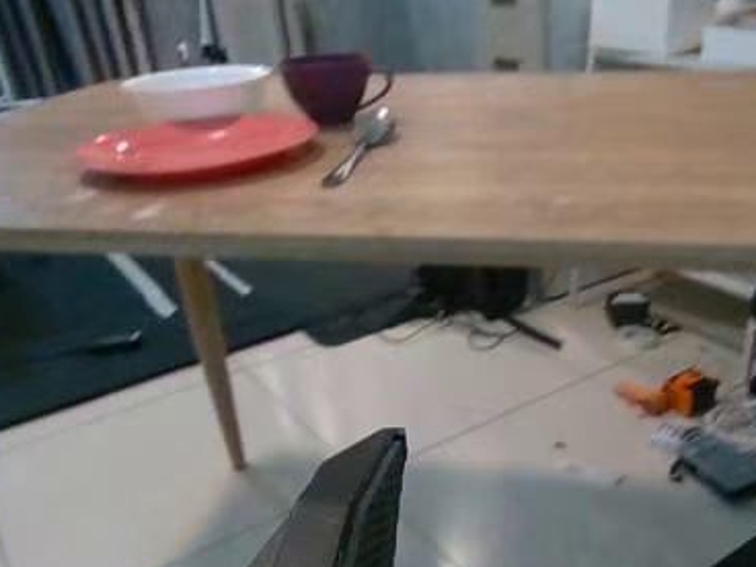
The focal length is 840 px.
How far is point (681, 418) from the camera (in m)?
1.546
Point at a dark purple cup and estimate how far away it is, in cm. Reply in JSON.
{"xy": [327, 83], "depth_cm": 81.9}
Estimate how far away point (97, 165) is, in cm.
72.0
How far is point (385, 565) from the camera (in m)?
0.095
